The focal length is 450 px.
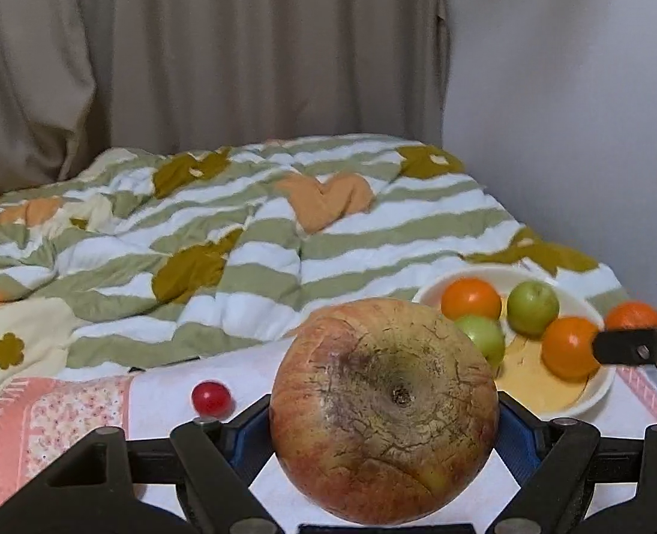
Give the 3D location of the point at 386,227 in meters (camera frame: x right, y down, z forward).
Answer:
(0.121, -0.084, 0.931)

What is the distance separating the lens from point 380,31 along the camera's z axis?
133.0cm

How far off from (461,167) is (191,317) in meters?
0.86

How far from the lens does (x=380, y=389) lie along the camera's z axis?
110 millimetres

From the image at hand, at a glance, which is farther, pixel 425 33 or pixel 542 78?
pixel 425 33

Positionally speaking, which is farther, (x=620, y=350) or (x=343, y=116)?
(x=343, y=116)

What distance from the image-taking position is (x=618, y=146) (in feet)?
2.50

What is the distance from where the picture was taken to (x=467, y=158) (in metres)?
1.34

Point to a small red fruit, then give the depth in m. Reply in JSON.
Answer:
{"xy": [212, 400], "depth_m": 0.342}

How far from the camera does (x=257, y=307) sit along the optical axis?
26.85 inches

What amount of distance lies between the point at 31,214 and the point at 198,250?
0.51 metres

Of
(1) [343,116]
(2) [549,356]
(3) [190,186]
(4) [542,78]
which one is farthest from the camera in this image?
(1) [343,116]

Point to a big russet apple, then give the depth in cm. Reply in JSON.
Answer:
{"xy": [384, 411], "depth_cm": 10.7}

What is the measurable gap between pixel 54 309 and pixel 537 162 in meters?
1.12

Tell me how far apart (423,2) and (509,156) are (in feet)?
1.93

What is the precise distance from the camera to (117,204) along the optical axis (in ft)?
3.33

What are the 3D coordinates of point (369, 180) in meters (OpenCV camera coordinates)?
(0.096, -0.207, 1.054)

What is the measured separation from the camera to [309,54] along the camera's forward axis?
1321 mm

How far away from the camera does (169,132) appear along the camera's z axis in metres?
1.37
